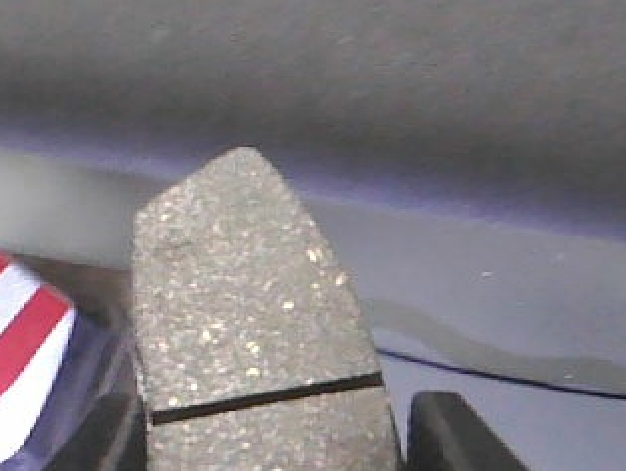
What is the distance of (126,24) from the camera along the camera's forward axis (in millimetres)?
472

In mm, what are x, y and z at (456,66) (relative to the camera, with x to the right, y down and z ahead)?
(61, -72, 421)

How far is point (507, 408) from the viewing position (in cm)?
120.2

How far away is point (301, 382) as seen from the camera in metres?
0.130

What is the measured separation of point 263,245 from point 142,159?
0.328m

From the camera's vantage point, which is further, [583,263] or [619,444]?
[583,263]

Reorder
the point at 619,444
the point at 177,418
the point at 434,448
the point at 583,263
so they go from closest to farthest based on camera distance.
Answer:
the point at 434,448, the point at 177,418, the point at 619,444, the point at 583,263

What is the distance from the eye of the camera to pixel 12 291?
1089 millimetres

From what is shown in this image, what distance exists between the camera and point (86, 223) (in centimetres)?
142.2

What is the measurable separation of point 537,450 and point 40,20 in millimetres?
869

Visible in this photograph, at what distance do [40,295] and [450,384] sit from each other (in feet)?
1.654

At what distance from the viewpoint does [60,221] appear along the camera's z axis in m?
1.431

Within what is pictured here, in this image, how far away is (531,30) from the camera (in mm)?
423

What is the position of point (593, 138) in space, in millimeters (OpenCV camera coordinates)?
(111, -39, 396)

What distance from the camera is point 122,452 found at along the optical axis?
0.105 meters

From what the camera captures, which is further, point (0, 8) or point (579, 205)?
point (0, 8)

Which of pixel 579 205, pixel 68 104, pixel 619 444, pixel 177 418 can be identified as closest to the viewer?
pixel 177 418

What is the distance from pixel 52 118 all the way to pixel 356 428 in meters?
0.387

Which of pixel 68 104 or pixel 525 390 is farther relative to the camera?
pixel 525 390

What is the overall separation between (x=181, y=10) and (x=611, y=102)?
0.201m

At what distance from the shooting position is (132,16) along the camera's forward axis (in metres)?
0.472

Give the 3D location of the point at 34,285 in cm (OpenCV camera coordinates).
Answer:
(-31.8, 5.7, 112.1)
